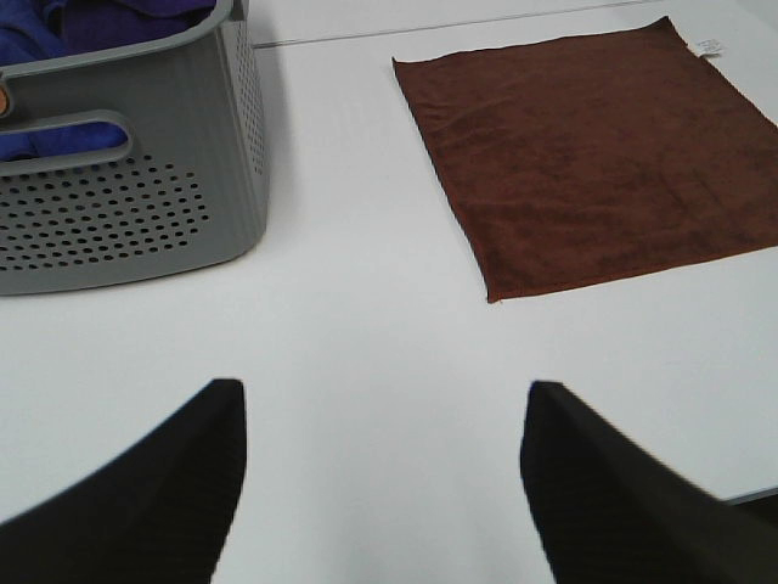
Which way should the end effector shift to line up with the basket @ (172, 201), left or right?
left
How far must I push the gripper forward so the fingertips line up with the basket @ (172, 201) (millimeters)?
304
